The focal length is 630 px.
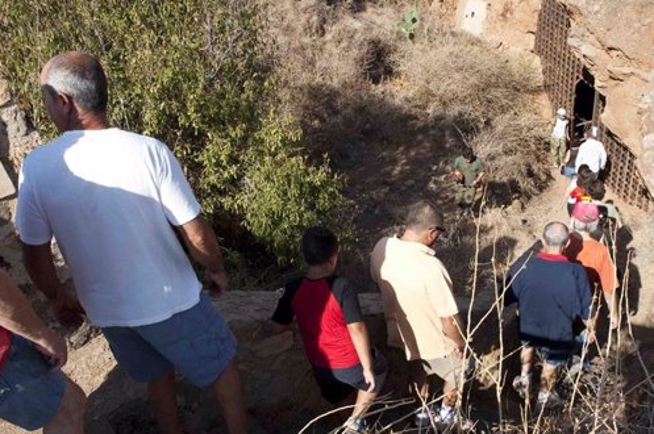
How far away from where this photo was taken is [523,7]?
10704 millimetres

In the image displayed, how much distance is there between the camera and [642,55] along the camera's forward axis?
7.01 metres

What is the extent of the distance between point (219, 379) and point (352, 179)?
6985 mm

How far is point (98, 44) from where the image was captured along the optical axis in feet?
18.3

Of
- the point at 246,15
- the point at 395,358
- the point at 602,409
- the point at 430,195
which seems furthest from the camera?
the point at 430,195

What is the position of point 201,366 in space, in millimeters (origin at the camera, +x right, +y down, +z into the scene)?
(-449, 540, 2289)

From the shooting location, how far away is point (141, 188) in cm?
203

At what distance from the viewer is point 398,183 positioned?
29.9ft

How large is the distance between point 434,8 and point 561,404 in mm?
10639

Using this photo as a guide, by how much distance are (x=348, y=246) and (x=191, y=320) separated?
3.71 m

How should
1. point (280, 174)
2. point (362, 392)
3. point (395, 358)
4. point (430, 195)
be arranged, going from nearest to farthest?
point (362, 392)
point (395, 358)
point (280, 174)
point (430, 195)

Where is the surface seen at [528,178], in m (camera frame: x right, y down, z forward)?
(2.85, -0.55, 8.69)

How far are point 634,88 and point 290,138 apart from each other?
14.3 ft

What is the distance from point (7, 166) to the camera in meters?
3.39

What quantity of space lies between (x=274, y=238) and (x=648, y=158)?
168 inches

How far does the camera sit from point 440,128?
9849mm

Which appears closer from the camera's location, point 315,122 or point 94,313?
point 94,313

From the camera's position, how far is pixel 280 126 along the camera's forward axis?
5683 mm

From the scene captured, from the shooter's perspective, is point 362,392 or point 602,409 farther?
point 362,392

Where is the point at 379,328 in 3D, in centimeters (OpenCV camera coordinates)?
(30, 64, 355)

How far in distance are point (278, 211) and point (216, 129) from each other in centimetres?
101

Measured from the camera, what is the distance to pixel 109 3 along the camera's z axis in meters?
5.64

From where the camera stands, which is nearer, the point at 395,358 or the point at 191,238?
the point at 191,238
